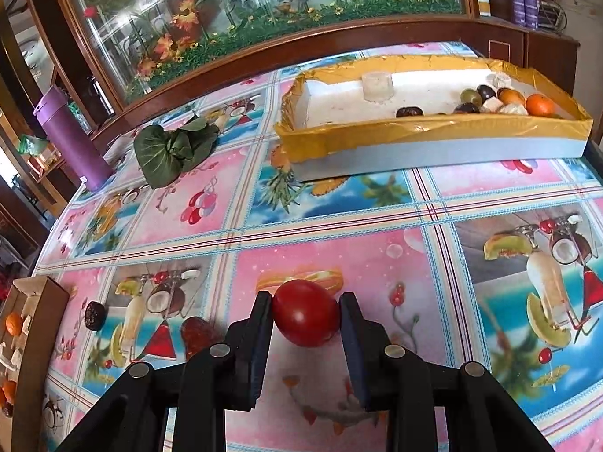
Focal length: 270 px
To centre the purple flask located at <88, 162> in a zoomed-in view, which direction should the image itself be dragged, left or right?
right

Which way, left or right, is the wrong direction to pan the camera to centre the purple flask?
right

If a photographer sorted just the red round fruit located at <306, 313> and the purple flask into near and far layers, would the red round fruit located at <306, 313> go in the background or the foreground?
the foreground

